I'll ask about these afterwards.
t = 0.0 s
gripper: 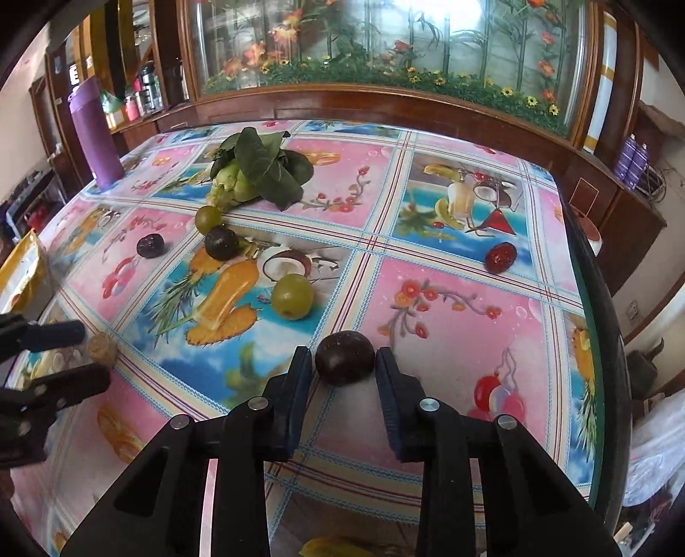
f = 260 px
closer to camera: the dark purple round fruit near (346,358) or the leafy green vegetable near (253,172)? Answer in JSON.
{"answer": "dark purple round fruit"}
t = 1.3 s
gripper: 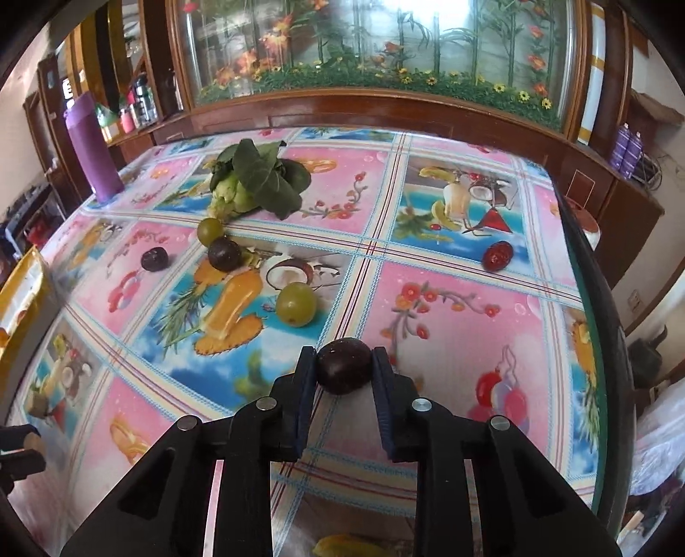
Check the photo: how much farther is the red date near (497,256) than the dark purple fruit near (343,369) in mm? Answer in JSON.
{"answer_mm": 52}
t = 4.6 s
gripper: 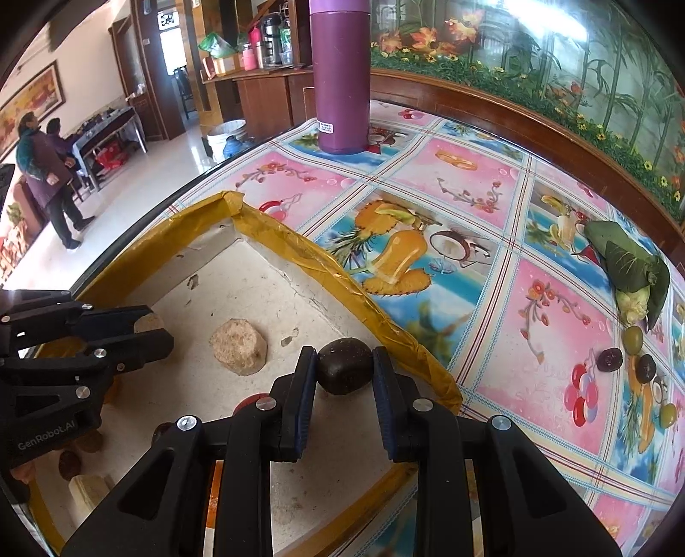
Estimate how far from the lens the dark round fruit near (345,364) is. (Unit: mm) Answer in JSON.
{"answer_mm": 110}
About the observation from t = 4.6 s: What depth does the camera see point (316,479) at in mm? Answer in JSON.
{"answer_mm": 102}
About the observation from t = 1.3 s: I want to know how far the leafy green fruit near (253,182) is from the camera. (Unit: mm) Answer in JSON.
{"answer_mm": 197}
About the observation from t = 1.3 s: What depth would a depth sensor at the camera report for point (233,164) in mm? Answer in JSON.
{"answer_mm": 190}
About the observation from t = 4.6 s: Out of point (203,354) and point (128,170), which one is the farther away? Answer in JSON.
{"answer": "point (128,170)"}
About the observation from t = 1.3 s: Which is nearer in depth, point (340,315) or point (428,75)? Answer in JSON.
{"answer": "point (340,315)"}
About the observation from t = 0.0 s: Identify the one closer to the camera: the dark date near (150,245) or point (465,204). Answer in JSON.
{"answer": "dark date near (150,245)"}
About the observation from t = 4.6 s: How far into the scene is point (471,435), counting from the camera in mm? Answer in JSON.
{"answer_mm": 65}
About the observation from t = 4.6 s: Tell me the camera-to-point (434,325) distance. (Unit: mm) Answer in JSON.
{"answer_mm": 152}
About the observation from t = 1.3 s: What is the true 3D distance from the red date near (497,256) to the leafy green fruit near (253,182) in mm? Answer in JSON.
{"answer_mm": 198}
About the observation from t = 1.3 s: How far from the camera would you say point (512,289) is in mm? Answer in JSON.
{"answer_mm": 162}
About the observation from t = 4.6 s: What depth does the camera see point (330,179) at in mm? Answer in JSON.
{"answer_mm": 248}
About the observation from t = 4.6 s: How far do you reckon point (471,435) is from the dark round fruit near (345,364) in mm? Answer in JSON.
{"answer_mm": 61}
